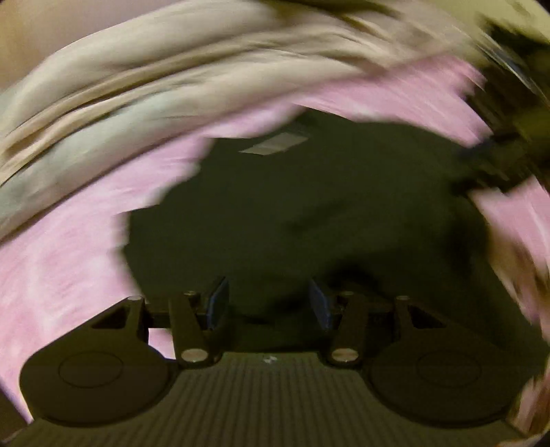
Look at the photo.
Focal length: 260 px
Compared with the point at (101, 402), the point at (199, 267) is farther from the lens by 21.2 cm.
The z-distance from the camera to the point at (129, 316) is 7.9 cm.
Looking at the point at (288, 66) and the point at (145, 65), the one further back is the point at (288, 66).
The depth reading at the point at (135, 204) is 32.1 cm.
